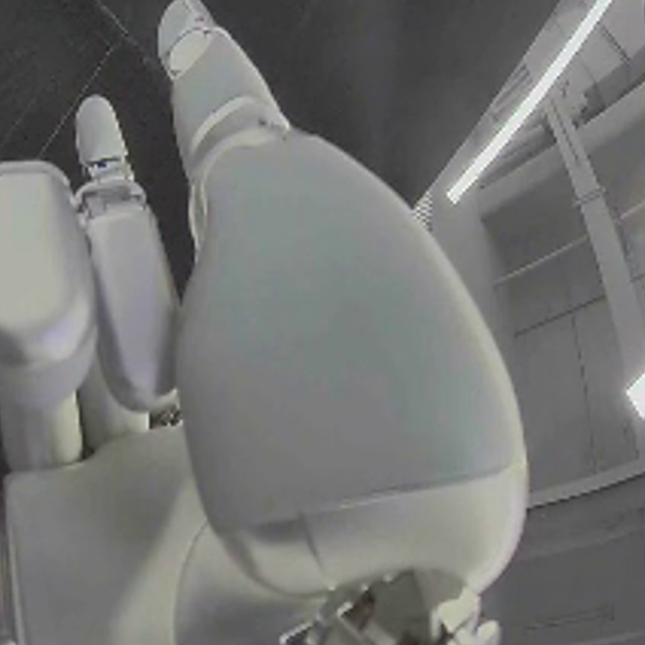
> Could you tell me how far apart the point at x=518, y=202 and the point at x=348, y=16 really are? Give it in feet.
The vector from the point at x=518, y=202 to the point at x=348, y=16 has a length of 8.2 feet.
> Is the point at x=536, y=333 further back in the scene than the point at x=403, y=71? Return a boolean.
True
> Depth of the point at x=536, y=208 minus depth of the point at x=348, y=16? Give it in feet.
In this image, the point at x=536, y=208 is behind the point at x=348, y=16 by roughly 6.4 feet.
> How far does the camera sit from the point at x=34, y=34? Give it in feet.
Measured from the camera, the point at x=34, y=34 is 2.0 feet away.
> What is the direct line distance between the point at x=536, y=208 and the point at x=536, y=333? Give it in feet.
Measured in 3D, the distance from the point at x=536, y=208 to the point at x=536, y=333 is 2.4 feet.
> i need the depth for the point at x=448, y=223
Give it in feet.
The point at x=448, y=223 has a depth from the camera of 8.2 feet.
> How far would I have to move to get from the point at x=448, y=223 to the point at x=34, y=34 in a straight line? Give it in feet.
Going straight from the point at x=448, y=223 to the point at x=34, y=34 covers 7.7 feet.
